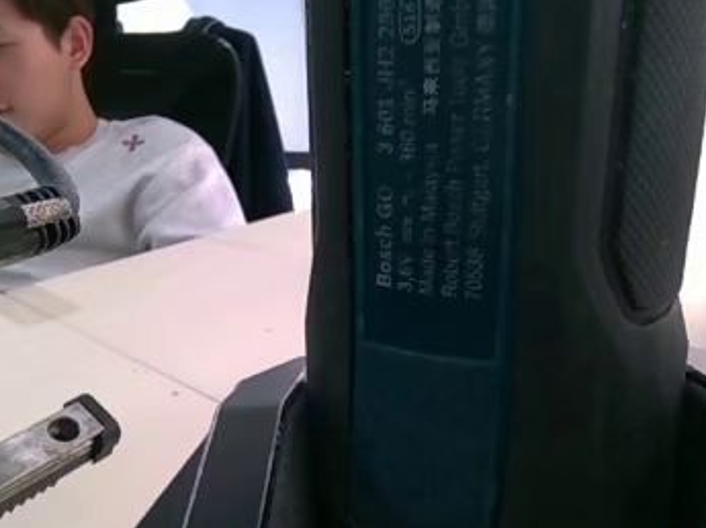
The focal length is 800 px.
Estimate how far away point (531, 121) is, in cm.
6.0
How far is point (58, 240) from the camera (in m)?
0.140
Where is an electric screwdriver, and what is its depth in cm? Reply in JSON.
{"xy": [516, 17], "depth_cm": 5.9}
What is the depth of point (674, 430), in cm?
7.6
